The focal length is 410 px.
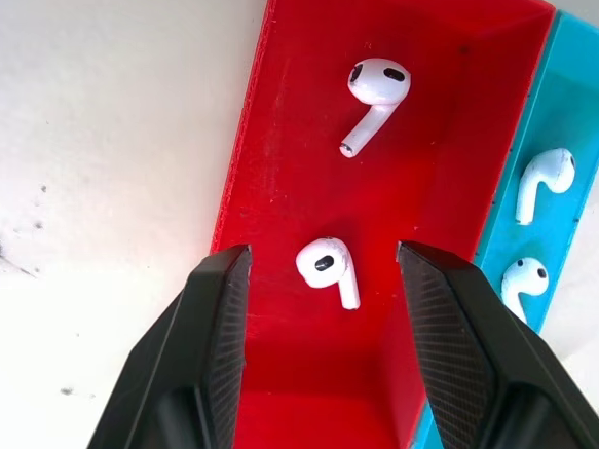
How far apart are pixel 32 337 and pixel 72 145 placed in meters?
0.081

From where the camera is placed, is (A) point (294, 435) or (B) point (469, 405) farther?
(A) point (294, 435)

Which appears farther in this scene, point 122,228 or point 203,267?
point 122,228

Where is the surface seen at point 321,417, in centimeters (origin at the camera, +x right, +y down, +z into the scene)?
(1.0, 9.3, 19.3)

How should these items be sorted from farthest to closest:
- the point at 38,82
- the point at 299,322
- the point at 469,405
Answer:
the point at 299,322, the point at 38,82, the point at 469,405

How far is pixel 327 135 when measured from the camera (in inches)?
7.08

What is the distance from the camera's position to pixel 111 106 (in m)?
0.157

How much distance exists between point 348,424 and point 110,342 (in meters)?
0.117

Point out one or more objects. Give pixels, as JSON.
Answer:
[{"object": "red tray", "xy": [289, 368]}]

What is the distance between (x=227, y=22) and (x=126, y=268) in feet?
0.364

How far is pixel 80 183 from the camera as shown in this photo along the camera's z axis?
0.160 meters

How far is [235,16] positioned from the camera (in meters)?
0.163

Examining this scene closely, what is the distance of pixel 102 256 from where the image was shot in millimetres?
167

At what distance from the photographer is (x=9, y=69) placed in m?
0.145

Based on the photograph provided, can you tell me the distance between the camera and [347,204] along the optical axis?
193mm

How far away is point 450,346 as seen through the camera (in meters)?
0.070

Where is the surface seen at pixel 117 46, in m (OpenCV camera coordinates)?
(-0.070, -0.069, 0.154)
